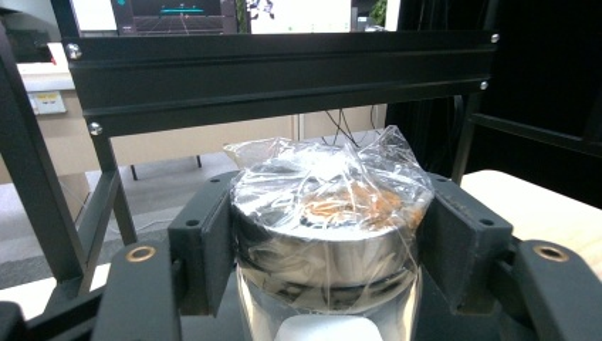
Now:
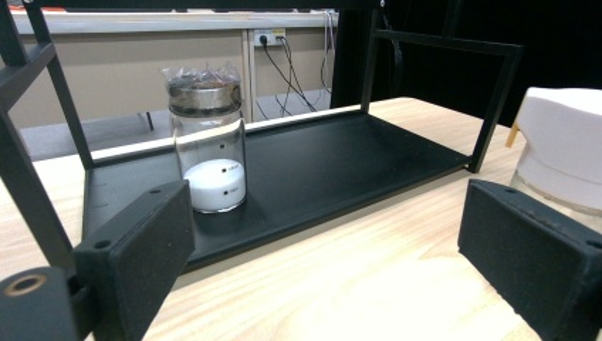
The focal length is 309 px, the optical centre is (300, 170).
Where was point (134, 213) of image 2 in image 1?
on the gripper
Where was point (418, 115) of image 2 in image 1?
[514, 202]
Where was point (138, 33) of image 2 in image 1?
hidden
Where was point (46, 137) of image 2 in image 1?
hidden
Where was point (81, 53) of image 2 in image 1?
hidden
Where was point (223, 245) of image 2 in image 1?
out of view
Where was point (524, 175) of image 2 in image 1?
out of view
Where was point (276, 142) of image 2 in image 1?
hidden
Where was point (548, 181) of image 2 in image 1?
out of view
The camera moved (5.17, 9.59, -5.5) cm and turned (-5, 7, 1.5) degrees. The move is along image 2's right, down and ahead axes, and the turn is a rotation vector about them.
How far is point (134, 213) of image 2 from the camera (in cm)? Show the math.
Same point in image 1: it moves with the camera, so can't triangulate
Depth ~ 7.4 cm
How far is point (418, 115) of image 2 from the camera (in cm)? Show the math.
Same point in image 1: (514, 202)
Lens distortion: small
Corrected for the turn = (514, 202) rotated by (5, -7, -1.5) degrees = (462, 169)
Parallax in y = 169 - 115 = 54 px
Pixels from centre = 169 - 170 = -1 px
Depth = (focal length * move down - pixels from centre * move ahead) / parallax = (309 * 9.59 - (-1) * (-5.5)) / 54 = (2963.31 - 5.5) / 54 = 2957.81 / 54 = 54.8 cm
